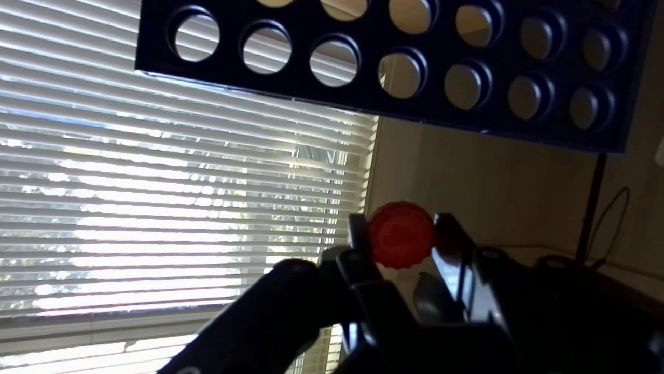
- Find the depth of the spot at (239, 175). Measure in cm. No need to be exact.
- 70 centimetres
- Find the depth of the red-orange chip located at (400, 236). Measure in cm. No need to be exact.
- 15 centimetres
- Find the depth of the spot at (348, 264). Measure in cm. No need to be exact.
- 12 centimetres
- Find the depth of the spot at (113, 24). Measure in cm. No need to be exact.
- 57 centimetres
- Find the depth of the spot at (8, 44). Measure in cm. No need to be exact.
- 51 centimetres
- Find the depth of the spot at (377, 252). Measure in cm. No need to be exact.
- 15 centimetres
